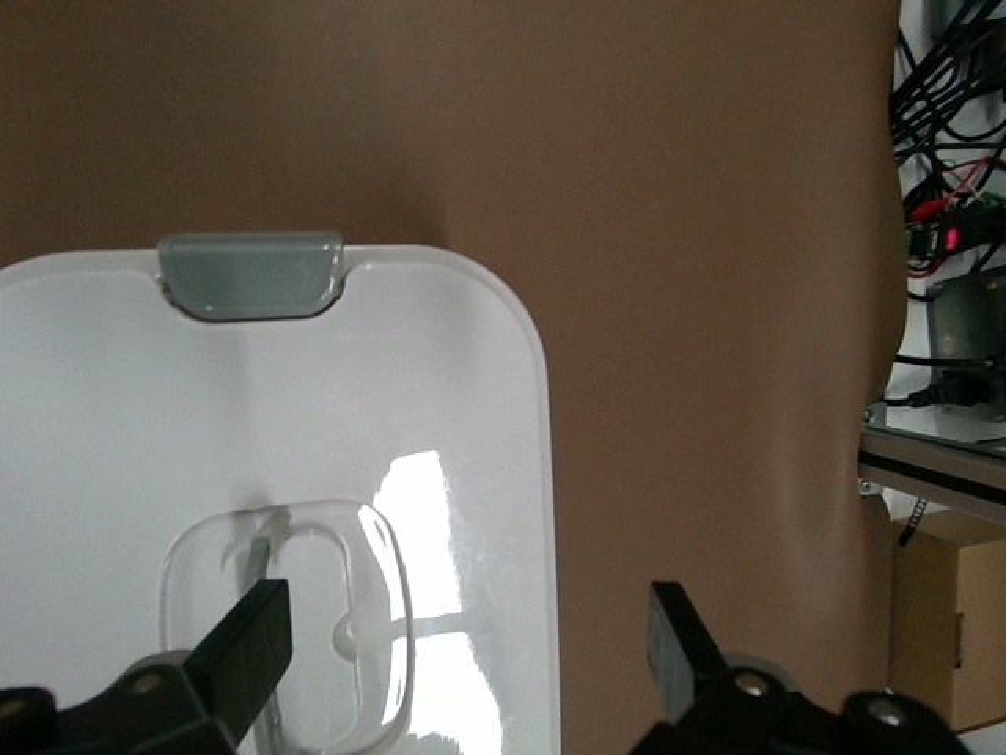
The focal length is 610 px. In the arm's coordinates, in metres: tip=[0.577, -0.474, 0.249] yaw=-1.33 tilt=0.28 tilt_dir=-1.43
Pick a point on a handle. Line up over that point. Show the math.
Handle: pixel (252, 277)
Going straight down, the gripper lands at: (419, 504)
Error right in the picture ≈ -0.061 m
Error up in the picture ≈ 0.095 m
Picture right, in the arm's axes = (cos(yaw), sin(yaw)) = (cos(-1.33), sin(-1.33)) = (0.238, -0.971)
Picture up, in the arm's axes = (-sin(yaw), cos(yaw)) = (0.971, 0.238)
Move = error right * picture right + error up * picture up = -0.061 * (0.238, -0.971) + 0.095 * (0.971, 0.238) = (0.078, 0.082) m
Target = tip + move = (0.577, -0.474) + (0.078, 0.082) = (0.655, -0.392) m
Distance to move = sqrt(0.078^2 + 0.082^2) = 0.113 m
Lined up before the move (within 0.02 m)? 0.113 >= 0.02, so no
